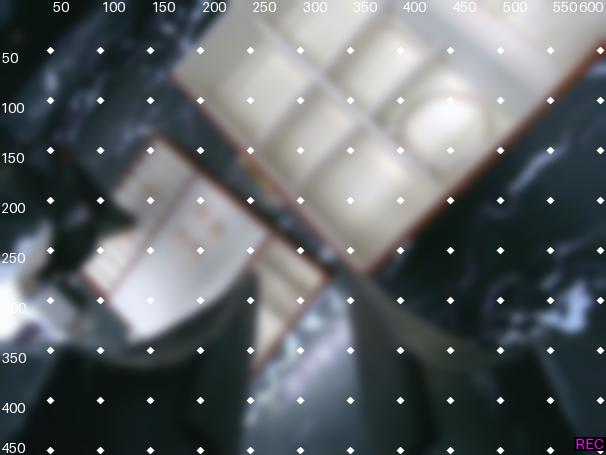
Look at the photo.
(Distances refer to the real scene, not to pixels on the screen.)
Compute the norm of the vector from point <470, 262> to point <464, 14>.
18 centimeters
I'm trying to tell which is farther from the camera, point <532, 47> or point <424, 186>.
point <424, 186>
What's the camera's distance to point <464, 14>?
25 centimeters
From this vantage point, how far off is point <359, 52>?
31 centimeters
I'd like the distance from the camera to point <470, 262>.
29 centimeters
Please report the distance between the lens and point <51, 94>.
41 centimeters
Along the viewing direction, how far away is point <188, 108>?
37 centimeters
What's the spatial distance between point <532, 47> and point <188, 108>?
29 centimeters
